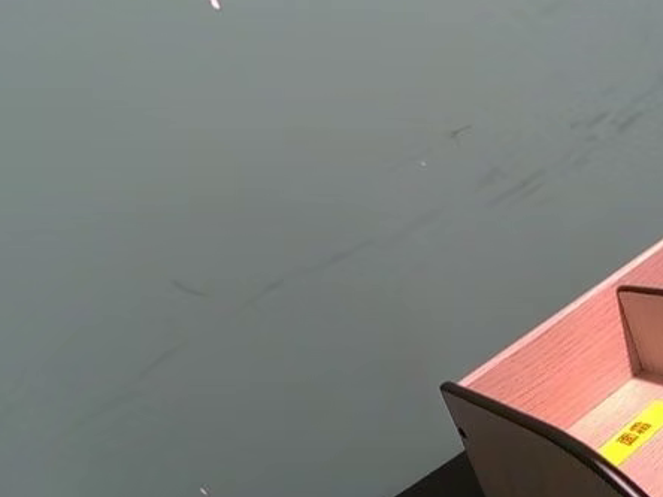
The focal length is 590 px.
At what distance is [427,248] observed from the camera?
415mm

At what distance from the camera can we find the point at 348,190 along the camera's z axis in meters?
0.395

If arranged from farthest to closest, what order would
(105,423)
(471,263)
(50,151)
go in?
(471,263) → (105,423) → (50,151)

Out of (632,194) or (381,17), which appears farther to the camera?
(632,194)

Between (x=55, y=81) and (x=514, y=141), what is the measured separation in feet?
0.979

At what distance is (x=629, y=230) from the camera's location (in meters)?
0.453

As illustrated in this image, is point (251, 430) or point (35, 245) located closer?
point (35, 245)

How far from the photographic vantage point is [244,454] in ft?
1.333

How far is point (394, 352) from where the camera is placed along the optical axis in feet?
1.381

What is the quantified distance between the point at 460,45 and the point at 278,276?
0.659 feet

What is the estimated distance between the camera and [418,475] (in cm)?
43.4

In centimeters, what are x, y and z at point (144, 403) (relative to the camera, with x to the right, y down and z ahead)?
(-11.9, 9.9, 38.6)

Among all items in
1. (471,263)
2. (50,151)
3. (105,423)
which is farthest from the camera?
(471,263)

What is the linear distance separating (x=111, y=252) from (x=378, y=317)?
0.178 m

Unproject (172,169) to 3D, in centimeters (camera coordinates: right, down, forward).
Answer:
(-9.6, -4.8, 36.8)

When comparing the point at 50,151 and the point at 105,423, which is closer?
the point at 50,151

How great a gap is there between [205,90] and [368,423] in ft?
0.827

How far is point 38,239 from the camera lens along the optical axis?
0.358m

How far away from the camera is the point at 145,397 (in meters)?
0.385

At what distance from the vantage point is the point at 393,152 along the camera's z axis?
398 mm

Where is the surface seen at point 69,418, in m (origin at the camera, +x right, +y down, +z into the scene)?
(-0.161, 0.105, 0.377)

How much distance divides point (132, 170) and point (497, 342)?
0.283 m

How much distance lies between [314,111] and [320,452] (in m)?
0.236
